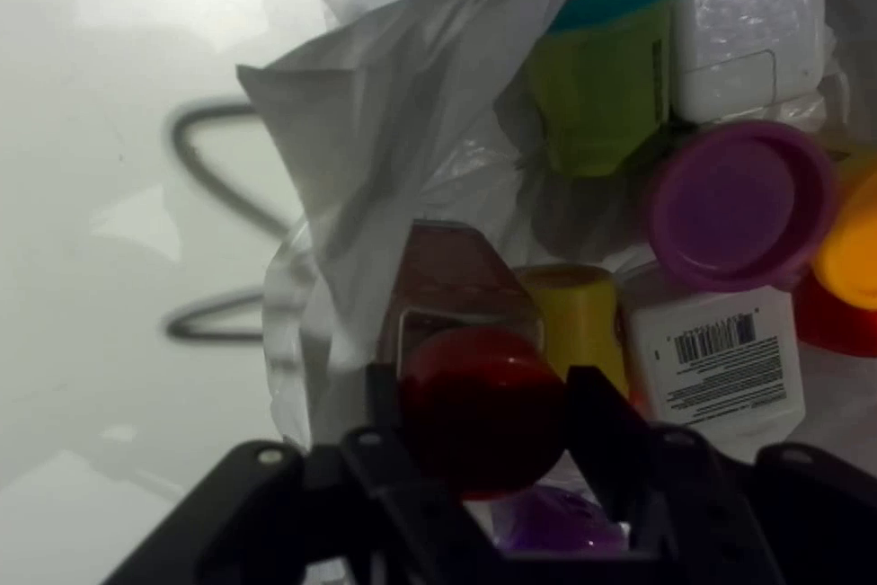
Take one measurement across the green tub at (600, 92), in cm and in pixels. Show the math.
True size ≈ 4.1 cm
Edges: (528, 80), (671, 84)
Size in pixels = √((671 − 528)² + (84 − 80)²) = 143 px
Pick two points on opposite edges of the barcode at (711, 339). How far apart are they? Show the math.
True size ≈ 2.7 cm
Edges: (677, 350), (754, 326)
Size in pixels = √((754 − 677)² + (350 − 326)²) = 81 px
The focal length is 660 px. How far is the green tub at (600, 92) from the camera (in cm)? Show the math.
Depth = focal length × true size / size in pixels = 660 × 4.1 / 143 = 18.9 cm
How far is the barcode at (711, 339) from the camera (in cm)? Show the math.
Depth = focal length × true size / size in pixels = 660 × 2.7 / 81 = 22.0 cm
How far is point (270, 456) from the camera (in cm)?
11.7
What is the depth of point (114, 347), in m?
0.274
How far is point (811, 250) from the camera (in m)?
0.193
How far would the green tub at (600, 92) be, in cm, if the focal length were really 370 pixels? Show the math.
Depth = focal length × true size / size in pixels = 370 × 4.1 / 143 = 10.6 cm
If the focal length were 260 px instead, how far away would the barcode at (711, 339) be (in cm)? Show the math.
Depth = focal length × true size / size in pixels = 260 × 2.7 / 81 = 8.7 cm
